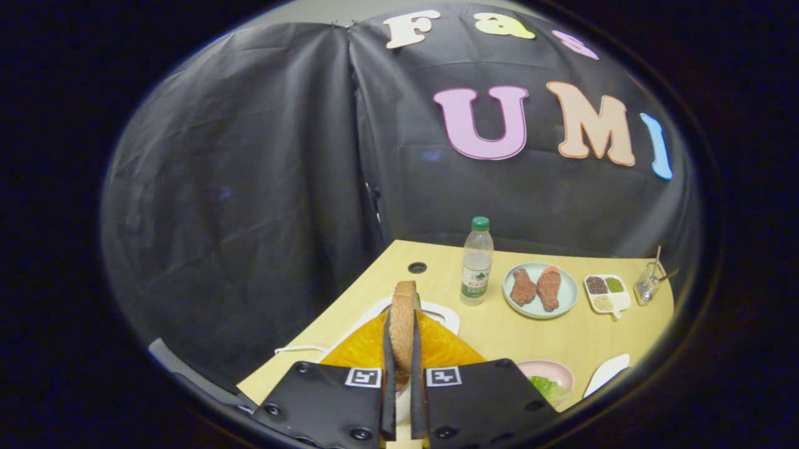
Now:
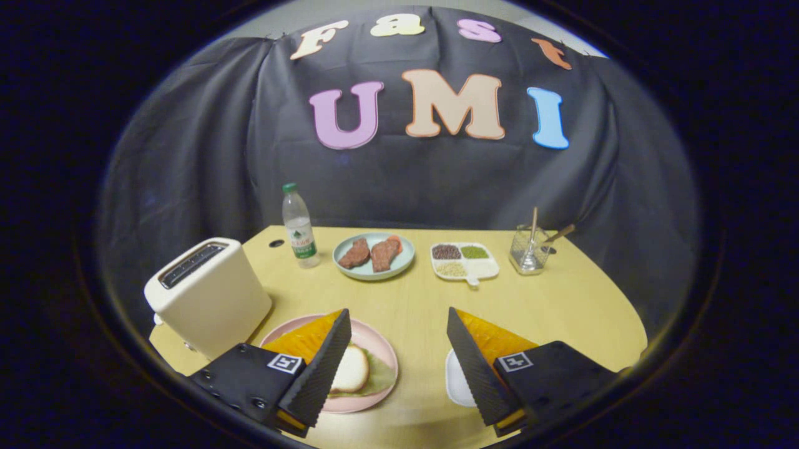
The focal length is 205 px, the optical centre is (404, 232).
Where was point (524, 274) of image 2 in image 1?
[641, 305]
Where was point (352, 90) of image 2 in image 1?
[490, 92]
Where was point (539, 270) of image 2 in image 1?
[649, 300]
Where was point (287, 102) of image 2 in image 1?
[403, 97]
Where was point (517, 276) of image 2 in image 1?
[637, 306]
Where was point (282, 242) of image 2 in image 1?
[423, 266]
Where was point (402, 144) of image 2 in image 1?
[545, 162]
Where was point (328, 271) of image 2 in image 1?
[498, 308]
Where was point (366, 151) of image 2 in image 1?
[509, 165]
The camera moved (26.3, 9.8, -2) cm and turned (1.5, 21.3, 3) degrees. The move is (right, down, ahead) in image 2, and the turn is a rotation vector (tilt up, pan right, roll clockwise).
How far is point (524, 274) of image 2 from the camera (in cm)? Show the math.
Match in image 1: (641, 305)
Lens distortion: too large to triangulate
Estimated depth ≈ 44.4 cm
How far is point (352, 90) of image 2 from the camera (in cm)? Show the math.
Match in image 1: (490, 92)
Lens distortion: too large to triangulate
Estimated depth ≈ 59.7 cm
